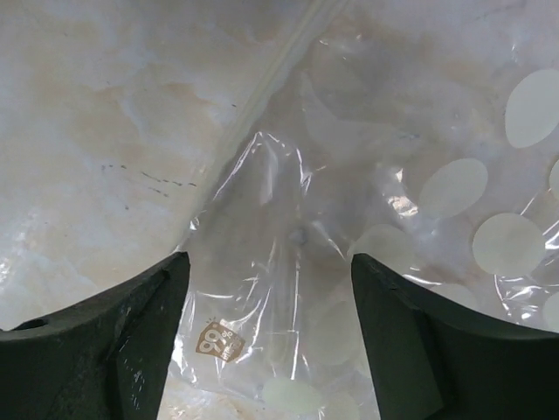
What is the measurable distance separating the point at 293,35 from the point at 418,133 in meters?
0.066

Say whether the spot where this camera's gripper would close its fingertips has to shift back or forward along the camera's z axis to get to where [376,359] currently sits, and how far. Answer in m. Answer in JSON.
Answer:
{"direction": "back", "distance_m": 0.034}

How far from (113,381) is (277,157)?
0.343 feet

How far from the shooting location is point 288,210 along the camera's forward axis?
15.9 centimetres

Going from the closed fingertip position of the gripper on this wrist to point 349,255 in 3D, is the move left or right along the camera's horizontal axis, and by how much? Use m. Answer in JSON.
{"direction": "right", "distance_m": 0.037}

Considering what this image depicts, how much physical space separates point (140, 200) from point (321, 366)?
126 mm

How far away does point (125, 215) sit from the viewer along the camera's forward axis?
16.7 cm

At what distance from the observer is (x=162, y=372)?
115 millimetres

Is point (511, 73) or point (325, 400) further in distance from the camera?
point (325, 400)

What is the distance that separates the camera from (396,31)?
13.5 cm

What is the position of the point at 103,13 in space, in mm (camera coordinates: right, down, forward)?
(-74, -84, 143)

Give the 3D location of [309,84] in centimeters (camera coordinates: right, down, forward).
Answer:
(1.3, -5.4, 14.3)

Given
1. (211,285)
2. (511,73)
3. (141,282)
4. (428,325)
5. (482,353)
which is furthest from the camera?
(211,285)

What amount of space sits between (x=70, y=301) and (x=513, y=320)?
0.228 metres

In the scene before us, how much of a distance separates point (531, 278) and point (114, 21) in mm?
218

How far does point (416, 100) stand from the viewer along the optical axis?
141 mm

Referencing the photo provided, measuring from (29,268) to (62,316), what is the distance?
12.9 cm

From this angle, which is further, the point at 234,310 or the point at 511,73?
the point at 234,310

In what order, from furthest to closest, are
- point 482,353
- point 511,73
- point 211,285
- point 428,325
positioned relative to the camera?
point 211,285 > point 511,73 > point 428,325 > point 482,353

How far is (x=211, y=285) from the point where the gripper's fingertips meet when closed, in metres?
0.042

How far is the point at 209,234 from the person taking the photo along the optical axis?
0.166 metres

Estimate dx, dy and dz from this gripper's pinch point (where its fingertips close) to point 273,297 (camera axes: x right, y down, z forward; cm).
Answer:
(0.1, 2.2, 2.3)

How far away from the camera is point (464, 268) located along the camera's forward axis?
15.9 centimetres

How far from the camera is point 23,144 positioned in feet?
0.530

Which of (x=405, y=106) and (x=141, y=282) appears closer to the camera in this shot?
(x=141, y=282)

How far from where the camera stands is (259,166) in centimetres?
15.5

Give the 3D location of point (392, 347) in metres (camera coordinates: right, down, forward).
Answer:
(0.034, 0.040, 0.101)
